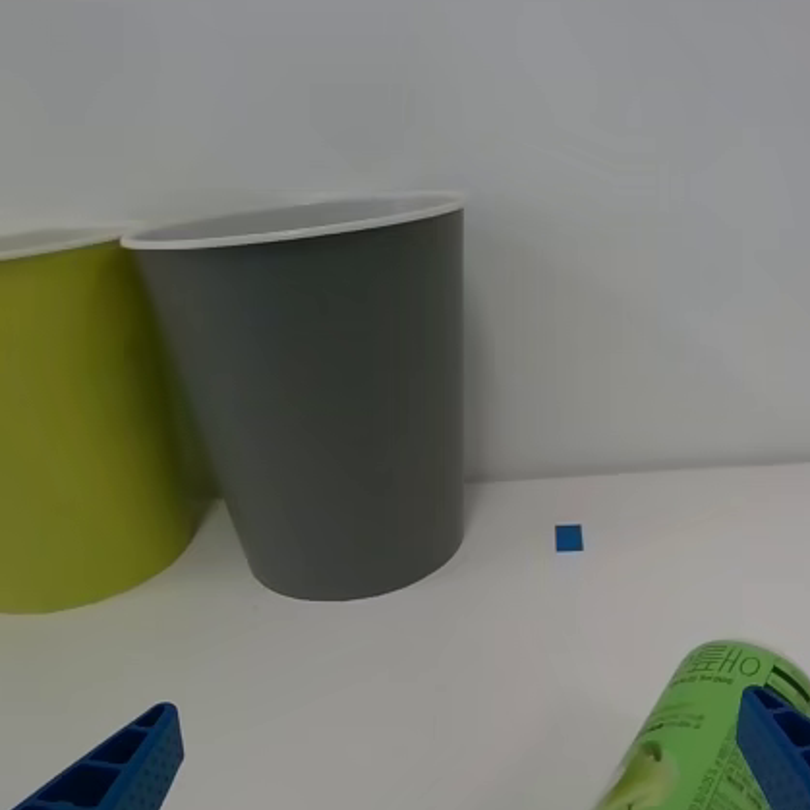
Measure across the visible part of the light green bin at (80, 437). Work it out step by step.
Actual size ≈ 24.0 cm
Edges: (107, 232), (107, 596)
Size in the image = 596 - 232 = 364 px
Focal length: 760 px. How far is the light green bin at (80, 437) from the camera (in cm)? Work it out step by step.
Distance from the camera = focal length × actual size / size in the image = 760 × 24.0 / 364 = 50.1 cm
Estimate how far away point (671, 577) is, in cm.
48.7
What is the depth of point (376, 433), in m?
0.446
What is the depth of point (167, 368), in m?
0.529
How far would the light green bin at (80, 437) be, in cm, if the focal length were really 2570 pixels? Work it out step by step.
Distance from the camera = focal length × actual size / size in the image = 2570 × 24.0 / 364 = 169.5 cm
